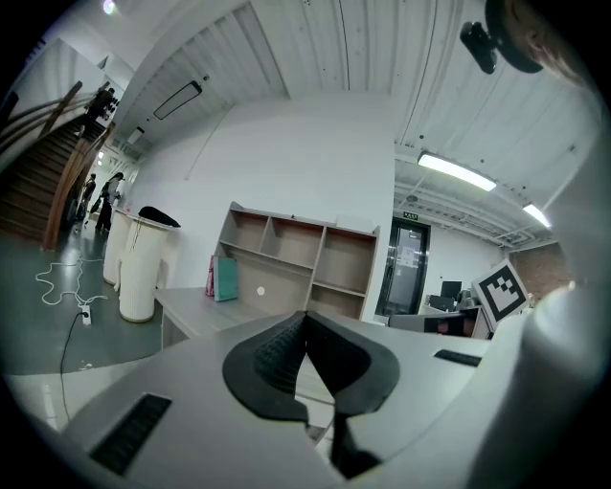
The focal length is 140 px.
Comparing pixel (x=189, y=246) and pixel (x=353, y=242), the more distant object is pixel (x=189, y=246).
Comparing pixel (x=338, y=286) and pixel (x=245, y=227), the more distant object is pixel (x=245, y=227).
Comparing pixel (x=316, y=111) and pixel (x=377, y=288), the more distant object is pixel (x=316, y=111).
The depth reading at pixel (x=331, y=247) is 79.4 centimetres.
